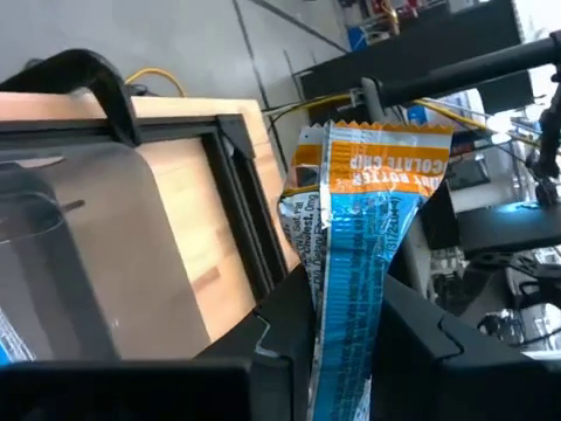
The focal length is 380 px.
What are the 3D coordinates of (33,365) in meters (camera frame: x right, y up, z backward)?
(-0.023, -0.014, -0.036)

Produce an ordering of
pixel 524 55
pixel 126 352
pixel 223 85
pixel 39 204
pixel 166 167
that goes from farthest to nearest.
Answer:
1. pixel 223 85
2. pixel 524 55
3. pixel 166 167
4. pixel 126 352
5. pixel 39 204

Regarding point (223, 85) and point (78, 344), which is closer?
point (78, 344)

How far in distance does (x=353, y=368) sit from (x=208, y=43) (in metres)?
2.308

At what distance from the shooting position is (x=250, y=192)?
494 millimetres

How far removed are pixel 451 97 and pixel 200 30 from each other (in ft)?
5.143

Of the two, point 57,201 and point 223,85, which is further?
point 223,85

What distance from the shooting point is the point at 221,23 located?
2.319 meters

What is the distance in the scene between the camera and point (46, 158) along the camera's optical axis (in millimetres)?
261

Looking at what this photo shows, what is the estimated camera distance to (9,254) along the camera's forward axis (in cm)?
23.6

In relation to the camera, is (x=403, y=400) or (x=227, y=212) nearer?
(x=403, y=400)

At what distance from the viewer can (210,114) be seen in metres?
0.437

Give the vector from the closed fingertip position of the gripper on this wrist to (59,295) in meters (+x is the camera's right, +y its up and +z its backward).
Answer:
(-0.162, -0.036, -0.147)

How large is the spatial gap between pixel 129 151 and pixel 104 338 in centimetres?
15.2

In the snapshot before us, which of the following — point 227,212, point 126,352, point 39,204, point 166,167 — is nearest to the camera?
point 39,204

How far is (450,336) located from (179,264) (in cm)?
32.6

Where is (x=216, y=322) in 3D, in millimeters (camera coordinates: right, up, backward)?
(-65, -115, -393)

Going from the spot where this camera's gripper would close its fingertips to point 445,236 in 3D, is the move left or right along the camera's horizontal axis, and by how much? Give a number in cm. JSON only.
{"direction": "right", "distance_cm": 41.3}

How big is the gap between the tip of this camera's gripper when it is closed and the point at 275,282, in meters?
0.397

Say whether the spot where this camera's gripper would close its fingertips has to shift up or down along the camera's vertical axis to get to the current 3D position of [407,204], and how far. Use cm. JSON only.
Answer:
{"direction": "up", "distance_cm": 2.1}

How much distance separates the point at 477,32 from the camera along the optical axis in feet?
4.878

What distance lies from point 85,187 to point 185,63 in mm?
1795

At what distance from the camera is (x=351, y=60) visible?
2421 millimetres

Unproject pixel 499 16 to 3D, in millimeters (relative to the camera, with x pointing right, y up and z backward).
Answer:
(848, 749, -1410)

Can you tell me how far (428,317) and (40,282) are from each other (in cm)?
25.4

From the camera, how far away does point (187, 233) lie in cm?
38.4

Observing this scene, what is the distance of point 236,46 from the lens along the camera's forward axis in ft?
7.974
